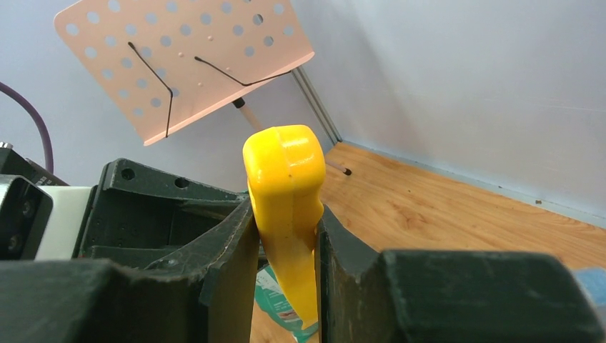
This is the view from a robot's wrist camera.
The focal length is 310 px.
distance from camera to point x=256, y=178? It's 10 centimeters away.
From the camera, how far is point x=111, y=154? The depth is 76 centimeters.
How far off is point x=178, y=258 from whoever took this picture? The depth is 8 centimeters.
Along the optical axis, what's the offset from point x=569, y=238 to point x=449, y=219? I'd say 14 centimeters.
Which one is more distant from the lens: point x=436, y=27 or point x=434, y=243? I think point x=434, y=243.
